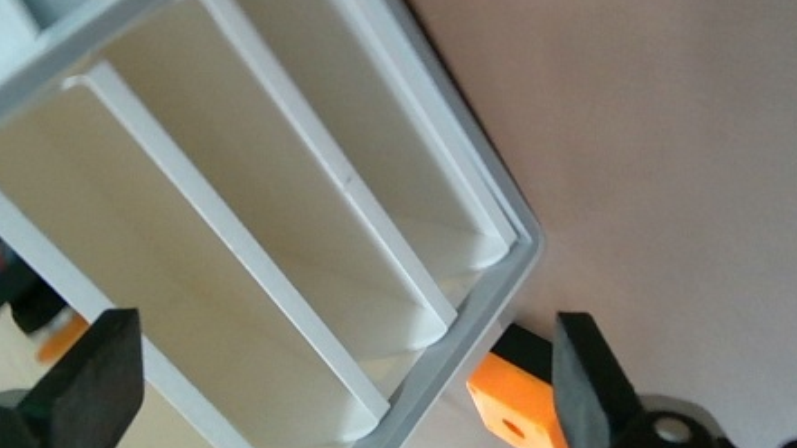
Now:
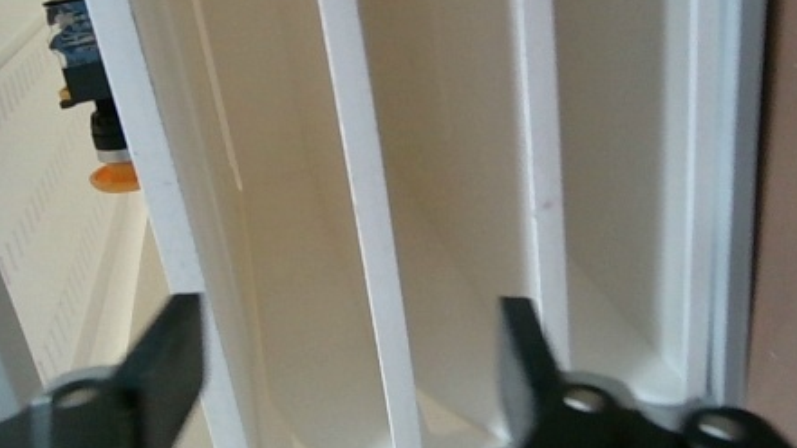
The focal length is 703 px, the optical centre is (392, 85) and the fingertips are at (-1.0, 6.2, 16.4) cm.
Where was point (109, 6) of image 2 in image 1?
[5, 219]
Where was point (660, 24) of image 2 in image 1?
[350, 35]
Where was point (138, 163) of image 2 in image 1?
[80, 308]
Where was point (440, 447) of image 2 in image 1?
[388, 382]
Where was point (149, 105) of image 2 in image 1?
[66, 265]
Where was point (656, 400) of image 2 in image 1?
[494, 260]
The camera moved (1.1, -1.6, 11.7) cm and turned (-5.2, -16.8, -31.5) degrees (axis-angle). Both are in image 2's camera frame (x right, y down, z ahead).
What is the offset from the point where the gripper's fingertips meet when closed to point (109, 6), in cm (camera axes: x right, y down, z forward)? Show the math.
Same point in image 1: (5, 219)
Lens distortion: small
Without the rotation = (5, 219) rotated by (5.2, 16.8, 31.5) degrees = (239, 0)
Parallax in x = 239 - 109 = 130 px
Pixels from centre = 239 - 392 = -153 px
Depth = (focal length × move right - pixels from centre × move ahead) / parallax = (703 × 1.1 - (-153) × 11.7) / 130 = (773.3 - (-1790.1)) / 130 = 2563.4 / 130 = 19.7 cm
Right of the camera = (x - centre x) × depth / focal length = (109 - 392) × 19.7 / 703 = -7.9 cm
Down from the camera = (y - centre y) × depth / focal length = (6 - 85) × 19.7 / 703 = -2.2 cm
Offset = (right, down, depth) - fingertips = (-7.9, -2.2, 19.7) - (-1.0, 6.2, 16.4) = (-6.9, -8.4, 3.3) cm
Would the fingertips close on that exact spot? no
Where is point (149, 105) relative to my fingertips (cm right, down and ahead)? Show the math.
Same point in image 1: (66, 265)
Lens distortion: small
Without the rotation = (66, 265) rotated by (5.2, 16.8, 31.5) degrees = (261, 64)
Parallax in x = 261 - 149 = 112 px
Pixels from centre = 261 - 392 = -131 px
Depth = (focal length × move right - pixels from centre × move ahead) / parallax = (703 × 1.1 - (-131) × 11.7) / 112 = (773.3 - (-1532.7)) / 112 = 2306 / 112 = 20.6 cm
Right of the camera = (x - centre x) × depth / focal length = (149 - 392) × 20.6 / 703 = -7.1 cm
Down from the camera = (y - centre y) × depth / focal length = (105 - 85) × 20.6 / 703 = 0.6 cm
Offset = (right, down, depth) - fingertips = (-7.1, 0.6, 20.6) - (-1.0, 6.2, 16.4) = (-6.1, -5.6, 4.2) cm
Would the fingertips close on that exact spot? no
